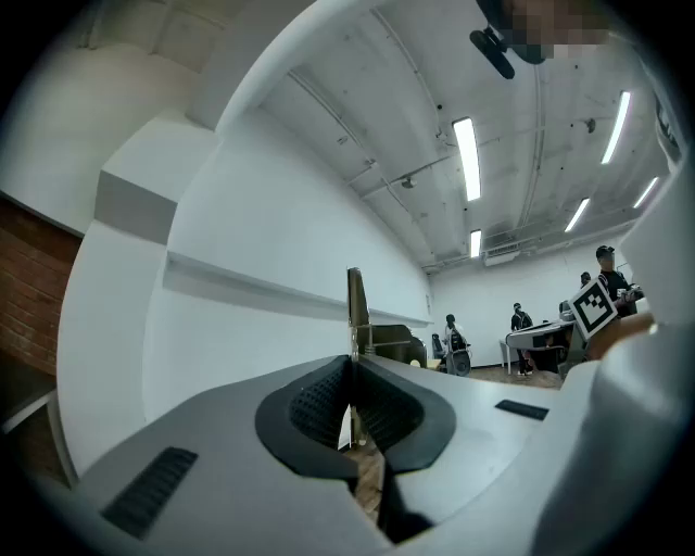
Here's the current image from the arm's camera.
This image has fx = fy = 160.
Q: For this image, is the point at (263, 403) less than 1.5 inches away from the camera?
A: No
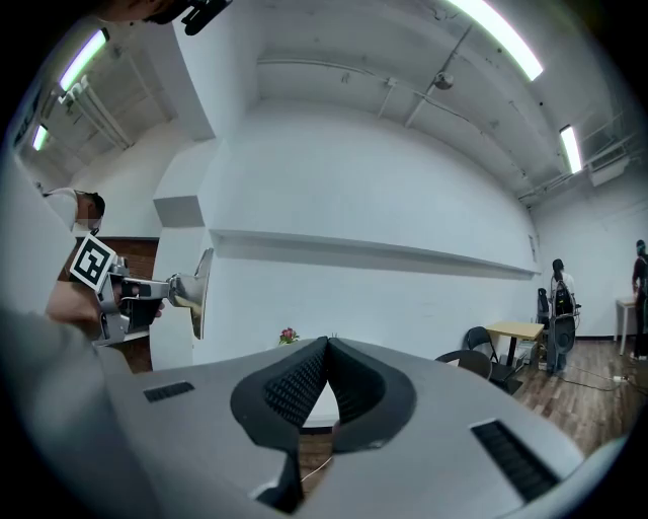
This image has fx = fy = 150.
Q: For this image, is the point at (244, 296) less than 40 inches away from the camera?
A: Yes
